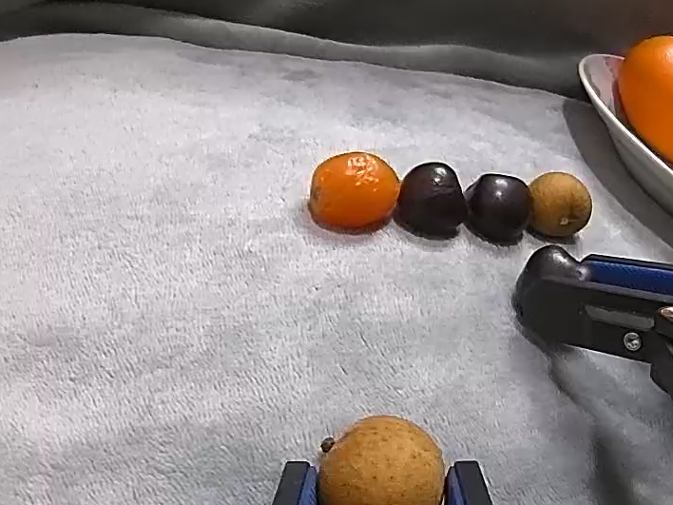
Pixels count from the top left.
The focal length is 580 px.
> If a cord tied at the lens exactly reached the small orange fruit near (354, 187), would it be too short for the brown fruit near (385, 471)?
no
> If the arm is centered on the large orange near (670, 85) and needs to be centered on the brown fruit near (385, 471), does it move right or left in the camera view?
left
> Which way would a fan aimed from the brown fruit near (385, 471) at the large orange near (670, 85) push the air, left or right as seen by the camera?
right
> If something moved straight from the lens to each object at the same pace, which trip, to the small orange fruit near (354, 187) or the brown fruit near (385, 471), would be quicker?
the brown fruit
